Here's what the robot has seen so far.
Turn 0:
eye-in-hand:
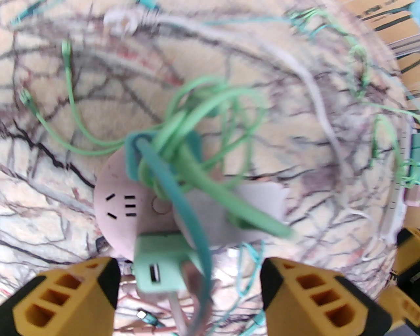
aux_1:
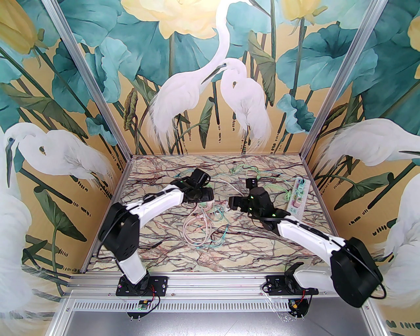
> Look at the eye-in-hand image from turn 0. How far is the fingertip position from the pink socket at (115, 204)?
3.0 inches.
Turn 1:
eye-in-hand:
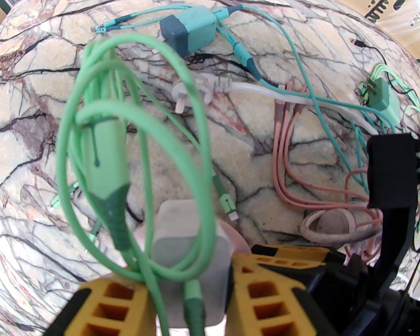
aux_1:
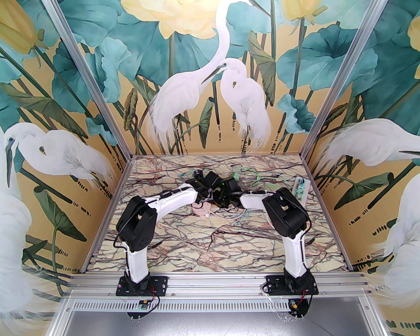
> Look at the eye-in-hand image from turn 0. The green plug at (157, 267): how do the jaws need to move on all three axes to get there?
0.5 inches left / 0.7 inches down / 0.4 inches forward.
